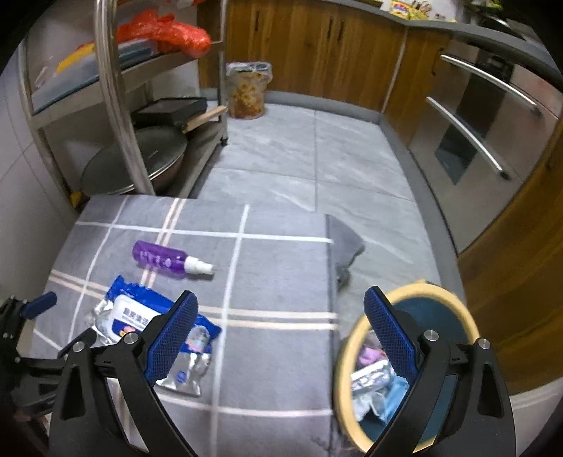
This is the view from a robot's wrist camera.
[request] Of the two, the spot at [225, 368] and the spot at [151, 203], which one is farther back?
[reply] The spot at [151, 203].
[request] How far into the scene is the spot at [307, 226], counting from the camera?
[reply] Around 344 millimeters.
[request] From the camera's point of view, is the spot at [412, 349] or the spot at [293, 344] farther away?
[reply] The spot at [293, 344].
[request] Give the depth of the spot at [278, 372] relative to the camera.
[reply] Around 214 millimeters.
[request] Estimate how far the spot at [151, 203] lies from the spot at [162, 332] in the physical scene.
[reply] Around 347 millimeters.
